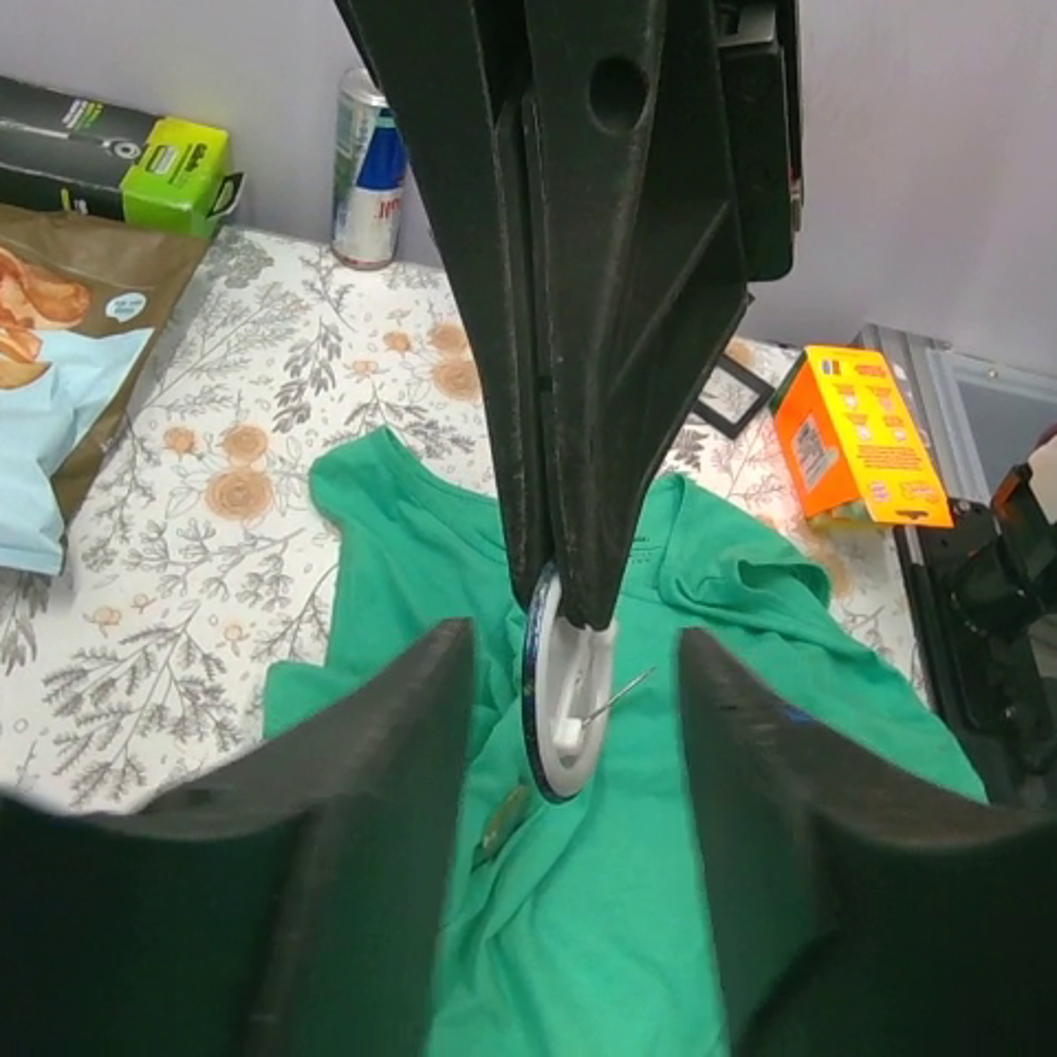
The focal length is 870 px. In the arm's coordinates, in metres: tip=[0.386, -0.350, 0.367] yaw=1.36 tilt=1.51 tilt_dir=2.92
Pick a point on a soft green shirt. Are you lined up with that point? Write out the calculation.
Soft green shirt: at (575, 945)
Going straight down, the gripper lands at: (571, 640)
Offset right in the image ≈ 0.080 m
Offset up in the image ≈ 0.017 m (measured parallel to the ground, though from here the point appears below the landing spot)
Image right, in the arm's axes = (cos(yaw), sin(yaw)) = (cos(1.36), sin(1.36)) = (0.209, 0.978)
Image up, in the arm's axes = (-sin(yaw), cos(yaw)) = (-0.978, 0.209)
Move = offset right · image right + offset up · image up = 0.080 · (0.209, 0.978) + 0.017 · (-0.978, 0.209) = (0.000, 0.082) m
Goal = tip + move = (0.386, -0.350) + (0.000, 0.082) = (0.386, -0.268) m
Distance to move = √(0.000² + 0.082²) = 0.082 m
Lined up (within 0.02 m)? 0.082 ≥ 0.02, so no
